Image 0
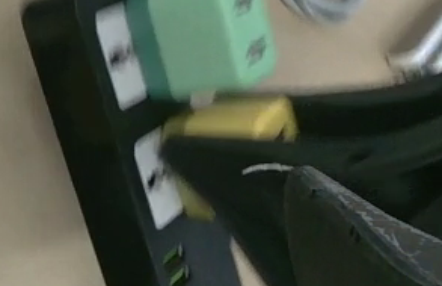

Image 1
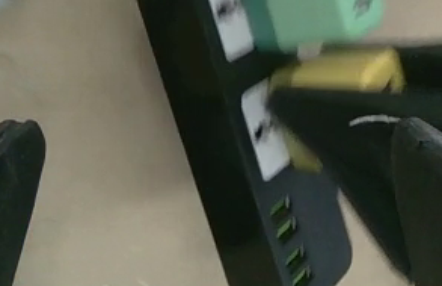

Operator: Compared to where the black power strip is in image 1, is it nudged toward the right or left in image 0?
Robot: Left.
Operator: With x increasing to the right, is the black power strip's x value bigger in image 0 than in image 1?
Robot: No.
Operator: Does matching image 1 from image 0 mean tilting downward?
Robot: Yes.
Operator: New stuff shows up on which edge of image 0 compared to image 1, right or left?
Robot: Right.
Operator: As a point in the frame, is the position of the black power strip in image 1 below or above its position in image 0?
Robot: Above.
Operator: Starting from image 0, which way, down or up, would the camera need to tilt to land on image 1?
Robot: Down.
